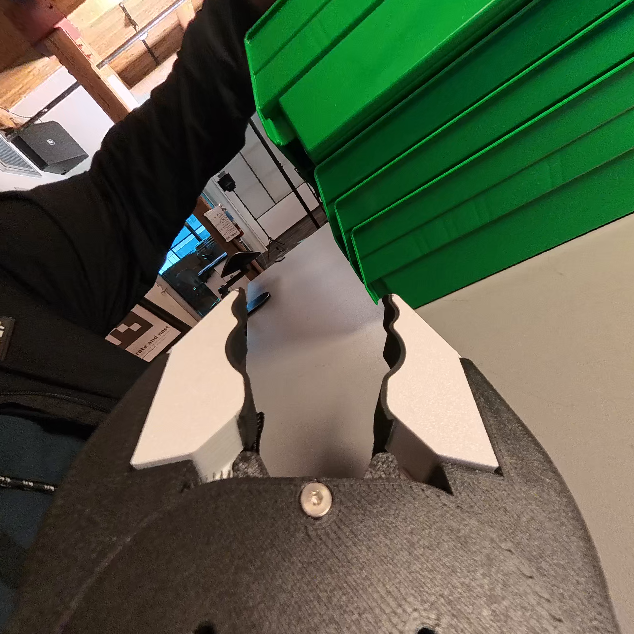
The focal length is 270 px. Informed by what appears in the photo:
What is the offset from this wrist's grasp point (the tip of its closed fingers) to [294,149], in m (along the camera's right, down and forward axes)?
(-0.015, -0.109, 0.044)

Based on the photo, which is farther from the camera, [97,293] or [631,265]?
[97,293]

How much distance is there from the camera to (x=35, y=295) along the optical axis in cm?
29.4

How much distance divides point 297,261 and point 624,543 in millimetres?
645

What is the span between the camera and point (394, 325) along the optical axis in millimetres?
105

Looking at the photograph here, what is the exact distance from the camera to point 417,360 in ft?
0.29

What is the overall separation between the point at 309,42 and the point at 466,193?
0.14 metres

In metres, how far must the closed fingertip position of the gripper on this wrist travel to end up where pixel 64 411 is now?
0.25

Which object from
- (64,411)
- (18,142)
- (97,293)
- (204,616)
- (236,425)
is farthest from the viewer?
(18,142)

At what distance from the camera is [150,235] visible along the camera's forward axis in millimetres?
373

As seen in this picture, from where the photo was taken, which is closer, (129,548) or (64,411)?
(129,548)

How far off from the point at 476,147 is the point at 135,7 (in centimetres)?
502.7

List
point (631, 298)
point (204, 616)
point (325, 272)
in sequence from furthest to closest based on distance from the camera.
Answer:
point (325, 272) → point (631, 298) → point (204, 616)

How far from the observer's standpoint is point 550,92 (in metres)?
0.15

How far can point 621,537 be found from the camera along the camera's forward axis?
0.10 metres

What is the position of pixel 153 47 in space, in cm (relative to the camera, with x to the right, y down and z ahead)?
(-230.9, -381.7, 376.1)

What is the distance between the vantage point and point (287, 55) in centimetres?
16.8

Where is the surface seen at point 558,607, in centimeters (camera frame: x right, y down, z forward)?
(3.7, 4.5, 4.1)

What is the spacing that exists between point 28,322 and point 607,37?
1.546 feet

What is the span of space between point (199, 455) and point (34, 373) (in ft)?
0.93

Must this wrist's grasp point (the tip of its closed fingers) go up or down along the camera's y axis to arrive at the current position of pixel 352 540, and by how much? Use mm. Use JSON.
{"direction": "down", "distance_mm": 53}

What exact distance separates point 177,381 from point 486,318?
21.0 centimetres

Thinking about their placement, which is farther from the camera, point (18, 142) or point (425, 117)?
point (18, 142)

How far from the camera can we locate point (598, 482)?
10.8 centimetres

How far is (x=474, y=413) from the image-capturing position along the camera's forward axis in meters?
0.07

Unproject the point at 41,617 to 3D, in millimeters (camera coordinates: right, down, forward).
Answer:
(-41, 45, 40)

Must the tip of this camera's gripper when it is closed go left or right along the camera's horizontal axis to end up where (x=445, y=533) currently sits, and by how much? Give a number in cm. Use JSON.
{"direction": "right", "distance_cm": 2.4}
